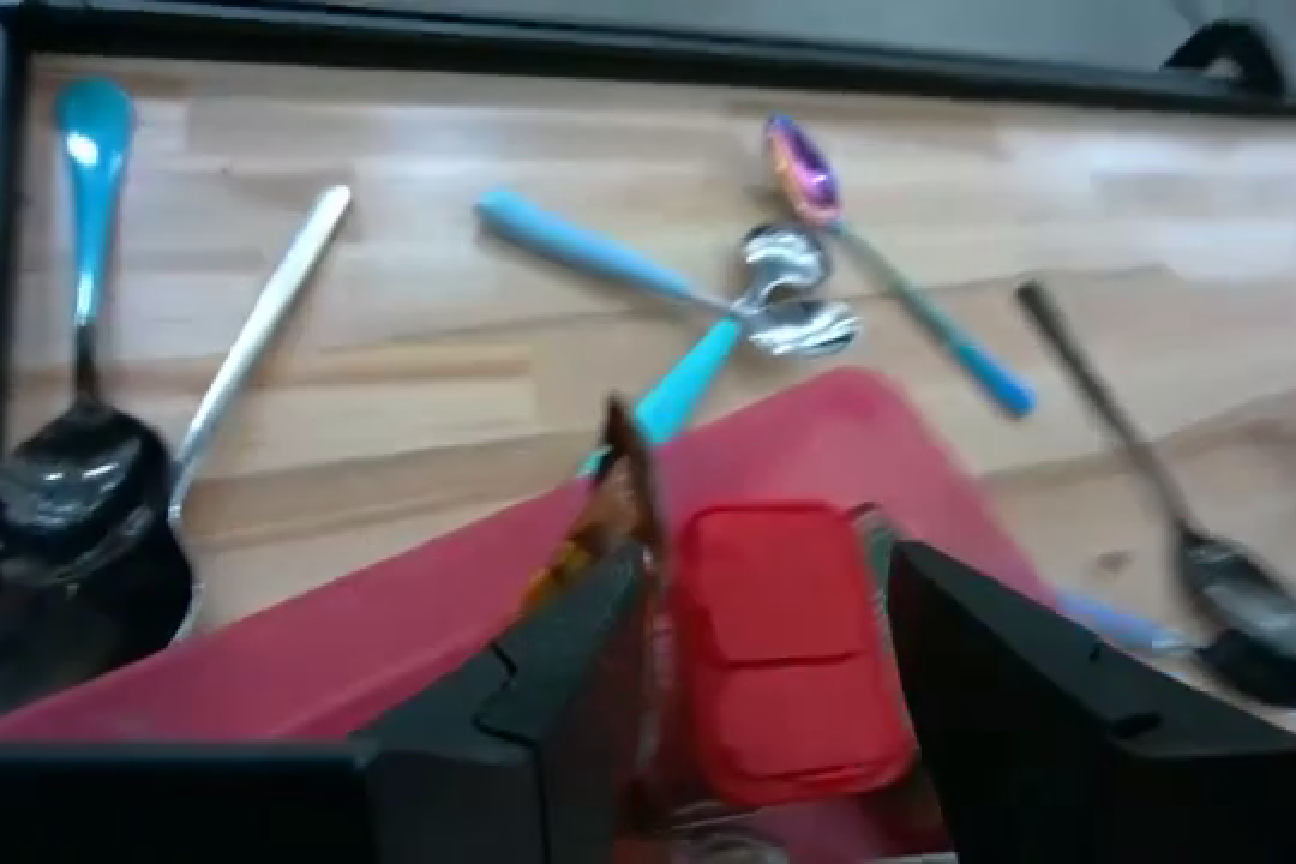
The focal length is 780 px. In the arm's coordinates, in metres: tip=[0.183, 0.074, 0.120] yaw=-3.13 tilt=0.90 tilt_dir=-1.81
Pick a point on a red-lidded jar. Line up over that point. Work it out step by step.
Red-lidded jar: at (769, 649)
Spot straight below the gripper: (663, 669)
Error right in the picture ≈ 0.022 m
Error up in the picture ≈ 0.005 m
Picture right, in the arm's axes = (cos(yaw), sin(yaw)) = (cos(-3.13), sin(-3.13)) = (-1.000, -0.012)
Picture up, in the arm's axes = (-sin(yaw), cos(yaw)) = (0.012, -1.000)
Move = error right × picture right + error up × picture up = 0.022 × (-1.000, -0.012) + 0.005 × (0.012, -1.000) = (-0.022, -0.005) m
New position = tip + move = (0.183, 0.074) + (-0.022, -0.005) = (0.161, 0.069) m
Length of the move = √((-0.022)² + (-0.005)²) = 0.023 m
Already lined up (within 0.02 m)? 0.023 ≥ 0.02, so no
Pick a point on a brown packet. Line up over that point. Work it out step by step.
Brown packet: at (613, 490)
Spot straight below the gripper: (663, 669)
Error right in the picture ≈ -0.016 m
Error up in the picture ≈ 0.030 m
Picture right, in the arm's axes = (cos(yaw), sin(yaw)) = (cos(-3.13), sin(-3.13)) = (-1.000, -0.012)
Picture up, in the arm's axes = (-sin(yaw), cos(yaw)) = (0.012, -1.000)
Move = error right × picture right + error up × picture up = -0.016 × (-1.000, -0.012) + 0.030 × (0.012, -1.000) = (0.016, -0.030) m
New position = tip + move = (0.183, 0.074) + (0.016, -0.030) = (0.199, 0.044) m
Length of the move = √(0.016² + (-0.030)²) = 0.034 m
Already lined up (within 0.02 m)? 0.034 ≥ 0.02, so no
